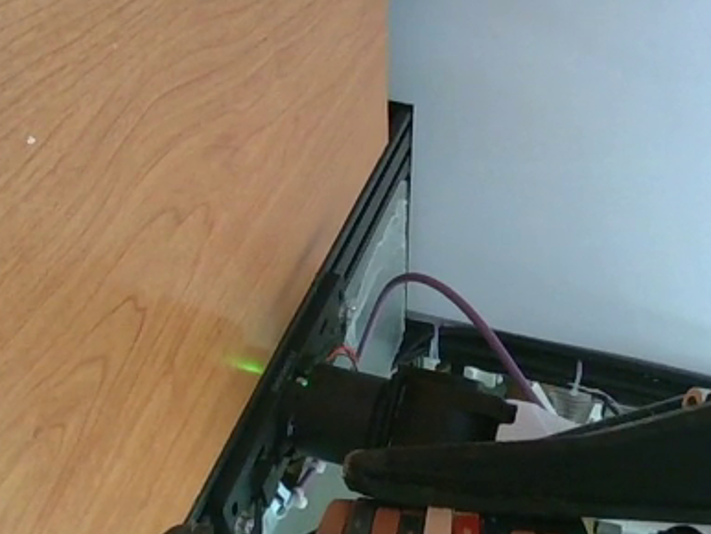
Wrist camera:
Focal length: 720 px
(1) Which sits further from the lens, point (157,69) or point (2,115)? Answer in a sentence.
Solution: Point (157,69) is more distant.
(2) How much distance separates the camera from point (630,463), in inches? Tell me briefly.
Solution: Somewhere near 3.3 in.
(3) Which sits further from the lens, point (83,332) or point (124,479)? Answer in a sentence.
Solution: It would be point (124,479).
